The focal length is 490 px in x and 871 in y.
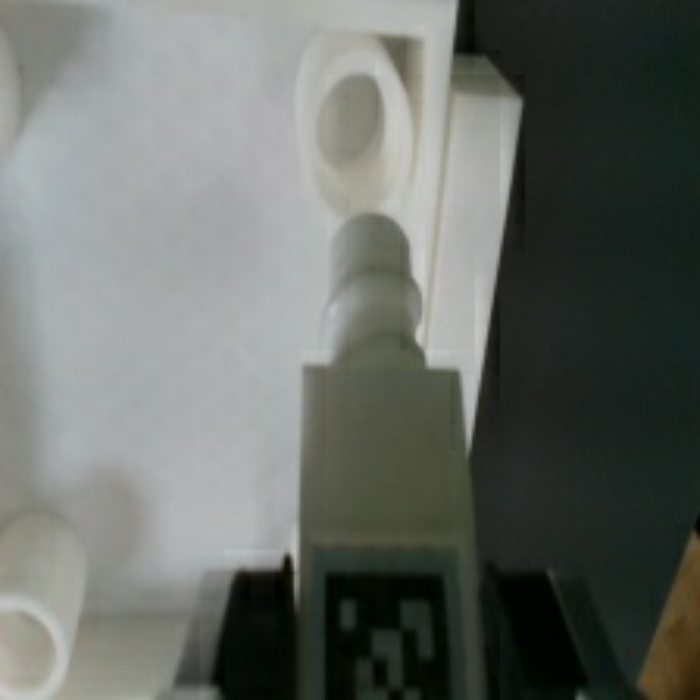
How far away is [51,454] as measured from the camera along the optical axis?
0.19 m

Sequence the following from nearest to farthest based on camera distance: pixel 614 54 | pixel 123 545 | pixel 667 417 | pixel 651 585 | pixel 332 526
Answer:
pixel 332 526 → pixel 614 54 → pixel 123 545 → pixel 667 417 → pixel 651 585

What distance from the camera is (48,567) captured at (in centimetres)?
18.1

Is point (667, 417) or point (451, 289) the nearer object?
point (451, 289)

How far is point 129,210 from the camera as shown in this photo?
164mm

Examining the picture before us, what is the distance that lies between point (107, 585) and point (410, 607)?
0.583 feet

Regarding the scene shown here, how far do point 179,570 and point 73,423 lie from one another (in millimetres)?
55

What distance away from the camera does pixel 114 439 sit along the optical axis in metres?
0.19

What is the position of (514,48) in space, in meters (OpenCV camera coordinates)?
(0.054, -0.057, 0.169)

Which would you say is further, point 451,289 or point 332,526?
point 451,289

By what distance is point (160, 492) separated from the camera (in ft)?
0.65

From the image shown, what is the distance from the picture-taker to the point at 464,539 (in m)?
0.08

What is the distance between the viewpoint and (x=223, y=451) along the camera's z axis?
197 mm

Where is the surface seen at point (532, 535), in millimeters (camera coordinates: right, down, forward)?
(86, 52, 241)

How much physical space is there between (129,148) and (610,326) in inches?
7.51

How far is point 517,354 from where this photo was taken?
20.7 centimetres

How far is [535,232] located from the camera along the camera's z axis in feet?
0.63

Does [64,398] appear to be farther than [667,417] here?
No

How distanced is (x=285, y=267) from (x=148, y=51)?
0.190 feet

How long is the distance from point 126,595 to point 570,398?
19.8 cm

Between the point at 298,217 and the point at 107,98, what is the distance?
62mm

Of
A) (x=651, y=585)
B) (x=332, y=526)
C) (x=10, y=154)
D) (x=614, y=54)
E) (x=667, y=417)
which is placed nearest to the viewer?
(x=332, y=526)

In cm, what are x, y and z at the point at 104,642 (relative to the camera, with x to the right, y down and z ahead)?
(-10.3, 6.9, 20.5)
